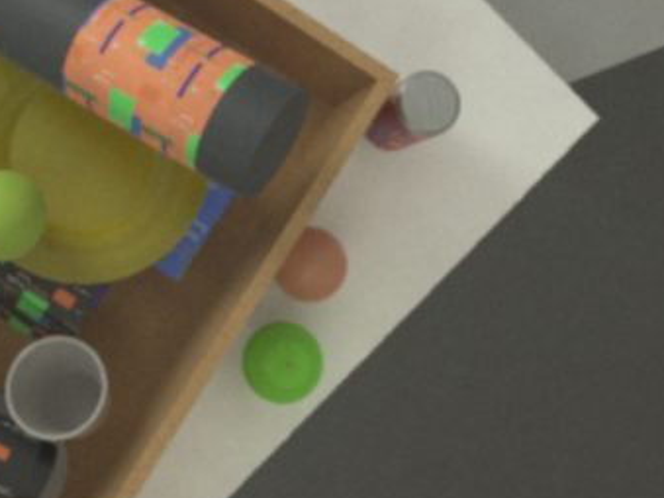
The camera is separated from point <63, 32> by 0.884 m.
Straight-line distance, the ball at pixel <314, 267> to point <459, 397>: 0.840 m.
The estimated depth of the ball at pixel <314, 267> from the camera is 1.073 m.
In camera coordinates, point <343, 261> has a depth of 1.091 m.
